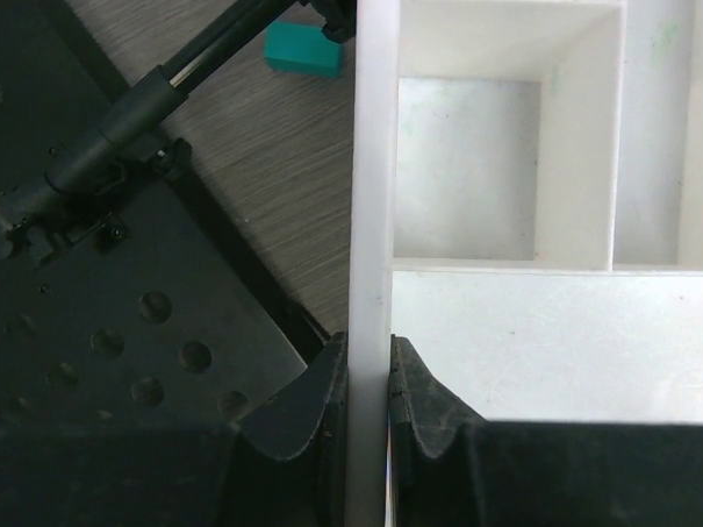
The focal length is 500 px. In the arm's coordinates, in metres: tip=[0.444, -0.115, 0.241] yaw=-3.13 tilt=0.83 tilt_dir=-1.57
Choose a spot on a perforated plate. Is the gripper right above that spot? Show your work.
Perforated plate: at (127, 334)
Going straight down, the gripper lands at: (369, 298)
Error right in the image ≈ -0.166 m
Error up in the image ≈ -0.024 m
Image right, in the arm's axes = (cos(yaw), sin(yaw)) = (cos(-3.13), sin(-3.13)) = (-1.000, -0.012)
Image up, in the arm's axes = (-sin(yaw), cos(yaw)) = (0.012, -1.000)
Move = error right × image right + error up × image up = -0.166 × (-1.000, -0.012) + (-0.024) × (0.012, -1.000) = (0.166, 0.026) m
Goal = tip + move = (0.444, -0.115) + (0.166, 0.026) = (0.610, -0.089) m
Distance to move = √(0.166² + 0.026²) = 0.168 m
Lined up (within 0.02 m)? 0.168 ≥ 0.02, so no
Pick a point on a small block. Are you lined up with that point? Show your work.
Small block: at (301, 52)
Going straight down, the gripper lands at: (369, 298)
Error right in the image ≈ -0.044 m
Error up in the image ≈ 0.164 m
Image right, in the arm's axes = (cos(yaw), sin(yaw)) = (cos(-3.13), sin(-3.13)) = (-1.000, -0.012)
Image up, in the arm's axes = (-sin(yaw), cos(yaw)) = (0.012, -1.000)
Move = error right × image right + error up × image up = -0.044 × (-1.000, -0.012) + 0.164 × (0.012, -1.000) = (0.046, -0.163) m
Goal = tip + move = (0.444, -0.115) + (0.046, -0.163) = (0.490, -0.278) m
Distance to move = √(0.046² + (-0.163)²) = 0.169 m
Lined up (within 0.02 m)? 0.169 ≥ 0.02, so no
